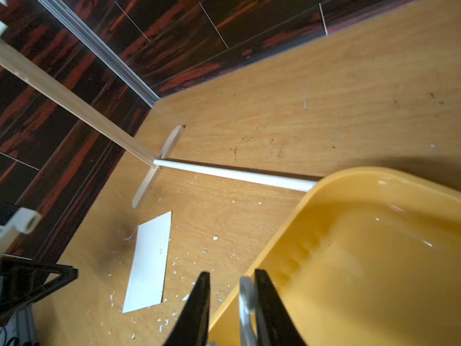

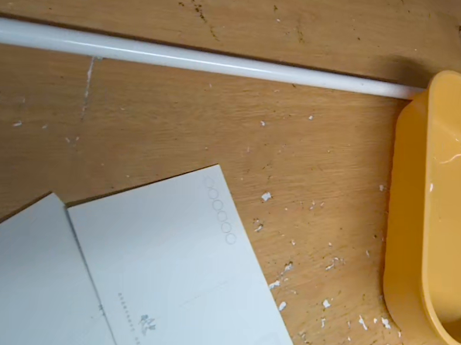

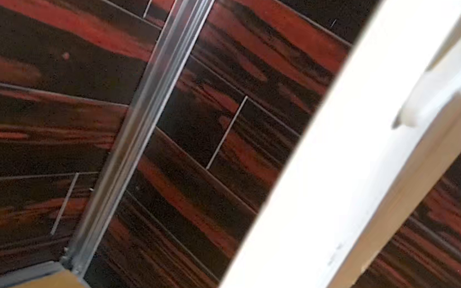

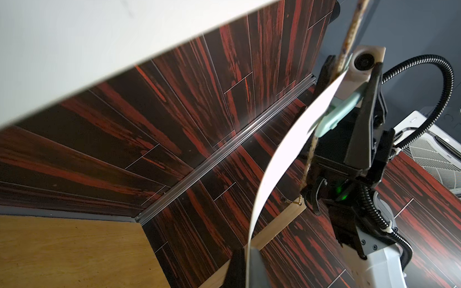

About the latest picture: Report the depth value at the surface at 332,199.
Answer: about 255 mm
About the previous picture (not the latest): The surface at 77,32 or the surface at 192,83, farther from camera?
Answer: the surface at 192,83
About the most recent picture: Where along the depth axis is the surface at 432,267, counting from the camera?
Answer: about 514 mm
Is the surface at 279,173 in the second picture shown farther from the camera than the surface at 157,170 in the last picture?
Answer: no
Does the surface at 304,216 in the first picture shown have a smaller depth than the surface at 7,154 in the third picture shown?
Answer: yes
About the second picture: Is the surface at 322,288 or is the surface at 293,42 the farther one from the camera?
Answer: the surface at 293,42
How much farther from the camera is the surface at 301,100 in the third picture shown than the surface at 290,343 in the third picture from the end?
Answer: 184 mm
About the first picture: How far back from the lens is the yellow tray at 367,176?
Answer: about 157 mm
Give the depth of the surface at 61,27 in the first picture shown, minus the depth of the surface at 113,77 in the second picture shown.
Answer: 319 mm
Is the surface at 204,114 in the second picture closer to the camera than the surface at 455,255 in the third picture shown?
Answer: yes
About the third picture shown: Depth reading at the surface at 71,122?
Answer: about 471 mm
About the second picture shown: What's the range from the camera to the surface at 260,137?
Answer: about 321 mm
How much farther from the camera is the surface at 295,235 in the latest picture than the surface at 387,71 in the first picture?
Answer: 359 mm
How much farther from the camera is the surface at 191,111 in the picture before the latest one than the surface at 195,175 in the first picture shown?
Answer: 139 mm
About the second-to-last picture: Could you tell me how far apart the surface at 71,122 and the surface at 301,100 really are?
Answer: about 282 mm
